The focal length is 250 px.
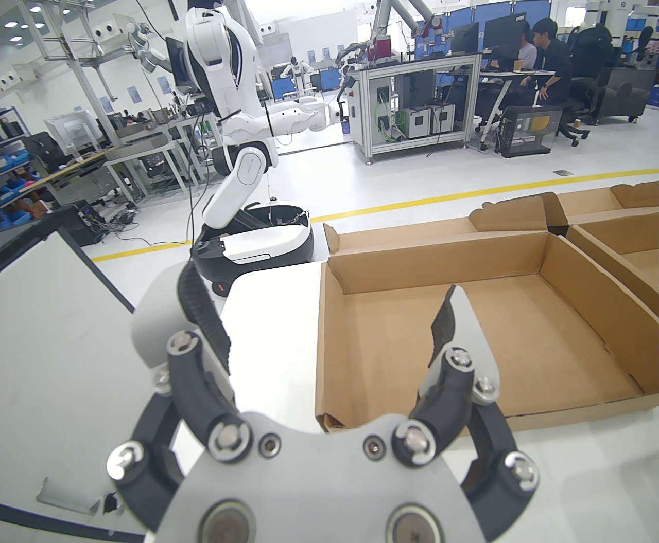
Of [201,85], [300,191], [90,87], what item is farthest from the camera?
[90,87]

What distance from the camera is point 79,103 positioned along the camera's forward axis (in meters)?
3.63

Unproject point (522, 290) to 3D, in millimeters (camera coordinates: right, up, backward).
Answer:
(278, -23, -329)

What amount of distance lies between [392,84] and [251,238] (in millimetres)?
2493

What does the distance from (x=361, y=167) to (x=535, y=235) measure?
273.7cm

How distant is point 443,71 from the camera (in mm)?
2970

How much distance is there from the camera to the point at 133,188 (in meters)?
3.53

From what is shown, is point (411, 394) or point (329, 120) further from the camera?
point (329, 120)

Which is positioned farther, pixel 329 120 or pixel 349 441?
pixel 329 120

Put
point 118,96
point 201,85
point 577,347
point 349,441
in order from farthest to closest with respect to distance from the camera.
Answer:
point 118,96
point 201,85
point 577,347
point 349,441

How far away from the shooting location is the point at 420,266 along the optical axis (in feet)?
1.18

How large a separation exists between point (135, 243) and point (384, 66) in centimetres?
306.2

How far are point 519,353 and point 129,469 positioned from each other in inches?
13.47

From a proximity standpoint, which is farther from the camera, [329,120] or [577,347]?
[329,120]

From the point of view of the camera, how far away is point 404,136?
278.6cm

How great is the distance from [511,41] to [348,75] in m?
1.61

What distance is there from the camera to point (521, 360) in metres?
0.26

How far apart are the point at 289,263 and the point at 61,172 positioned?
3143mm

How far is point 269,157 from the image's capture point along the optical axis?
1.22 meters

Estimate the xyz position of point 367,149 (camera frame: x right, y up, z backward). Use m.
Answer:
(0.532, 1.429, -2.790)

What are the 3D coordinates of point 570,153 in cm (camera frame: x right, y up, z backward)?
(255.1, 123.9, -230.1)

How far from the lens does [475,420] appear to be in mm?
74

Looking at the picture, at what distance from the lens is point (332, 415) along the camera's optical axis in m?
0.20
